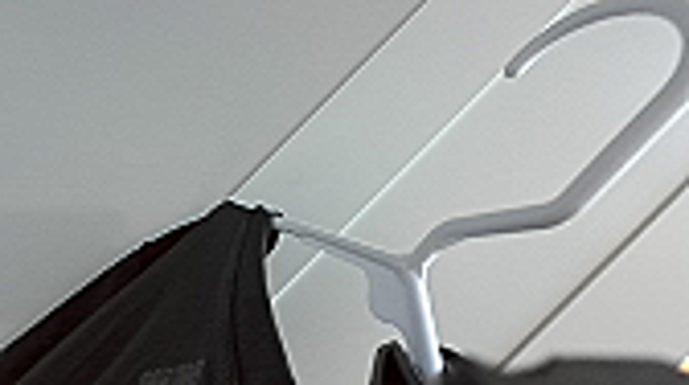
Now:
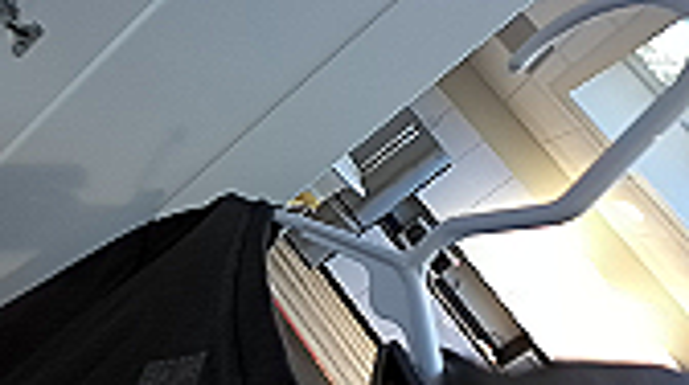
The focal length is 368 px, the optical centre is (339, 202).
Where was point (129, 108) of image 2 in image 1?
out of view
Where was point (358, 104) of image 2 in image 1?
out of view
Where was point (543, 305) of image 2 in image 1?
out of view
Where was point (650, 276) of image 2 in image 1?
out of view
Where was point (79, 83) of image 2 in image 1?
out of view
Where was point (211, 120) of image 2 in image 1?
out of view
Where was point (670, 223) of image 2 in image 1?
out of view
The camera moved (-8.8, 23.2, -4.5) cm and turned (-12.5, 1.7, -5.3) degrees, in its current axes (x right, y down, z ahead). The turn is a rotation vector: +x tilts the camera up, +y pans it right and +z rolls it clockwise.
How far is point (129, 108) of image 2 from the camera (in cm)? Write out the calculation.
Same point in image 1: out of view, so can't triangulate
Depth ≈ 45.0 cm
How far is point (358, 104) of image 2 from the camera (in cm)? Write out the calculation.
Same point in image 1: out of view, so can't triangulate
Depth ≈ 42.4 cm
